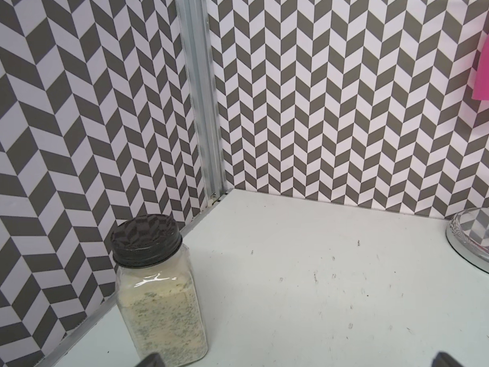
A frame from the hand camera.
From the wrist camera, does the jar at (160, 291) show up left or right of the gripper? Left
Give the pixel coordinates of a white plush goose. White plush goose not visible
